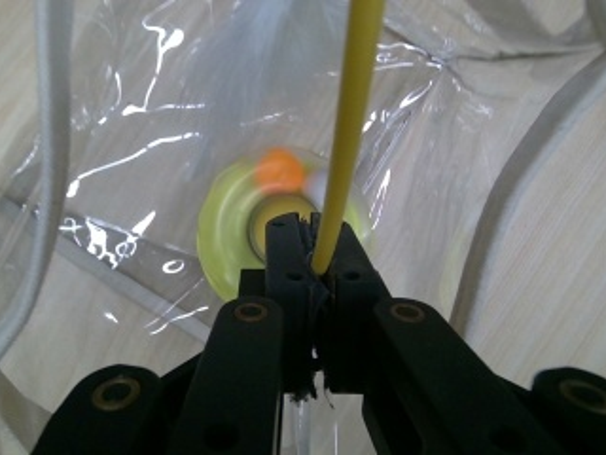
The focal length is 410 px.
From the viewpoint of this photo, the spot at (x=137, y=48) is 25.9 cm away.
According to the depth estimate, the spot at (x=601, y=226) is 29.8 cm from the camera.
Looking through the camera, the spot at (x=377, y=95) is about 27.7 cm away.
